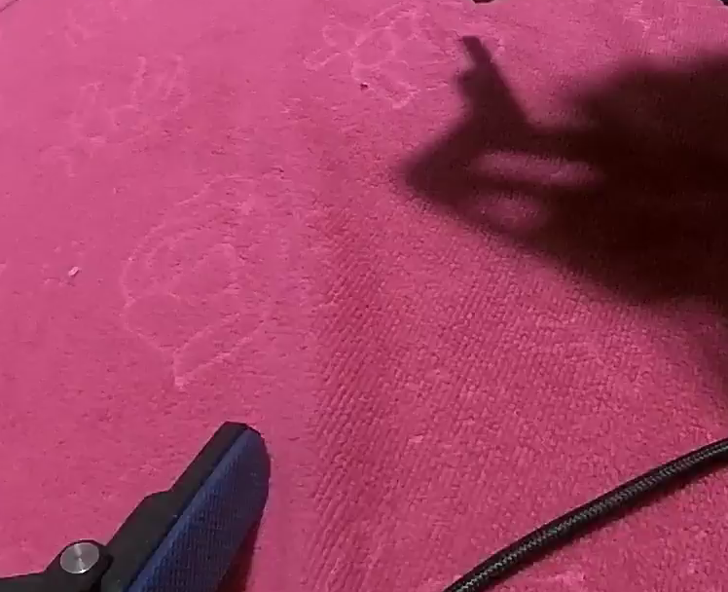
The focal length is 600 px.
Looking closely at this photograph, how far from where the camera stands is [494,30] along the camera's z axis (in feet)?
0.71

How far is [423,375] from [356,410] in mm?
18

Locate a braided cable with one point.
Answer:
(526,540)

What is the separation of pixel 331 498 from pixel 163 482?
0.04m

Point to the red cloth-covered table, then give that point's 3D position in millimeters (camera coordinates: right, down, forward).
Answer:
(293, 240), at (-20, -16, 170)

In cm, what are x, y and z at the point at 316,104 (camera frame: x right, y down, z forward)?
(-1.9, -6.7, 20.6)

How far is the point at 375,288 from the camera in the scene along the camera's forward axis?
15.4 cm

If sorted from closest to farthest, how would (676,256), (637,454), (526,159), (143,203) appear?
1. (637,454)
2. (676,256)
3. (526,159)
4. (143,203)

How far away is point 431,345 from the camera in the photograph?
14.2 cm

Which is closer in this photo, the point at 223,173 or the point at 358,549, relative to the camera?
the point at 358,549

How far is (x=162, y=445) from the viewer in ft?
0.46

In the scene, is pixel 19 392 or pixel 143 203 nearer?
pixel 19 392

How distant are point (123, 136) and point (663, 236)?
0.647ft

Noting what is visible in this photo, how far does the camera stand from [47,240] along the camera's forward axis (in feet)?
0.64

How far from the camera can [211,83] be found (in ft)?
0.74

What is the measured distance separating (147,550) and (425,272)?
0.324ft

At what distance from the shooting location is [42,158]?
224mm

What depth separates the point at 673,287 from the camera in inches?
5.34

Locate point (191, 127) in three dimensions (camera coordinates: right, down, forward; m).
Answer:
(-0.067, -0.061, 0.212)
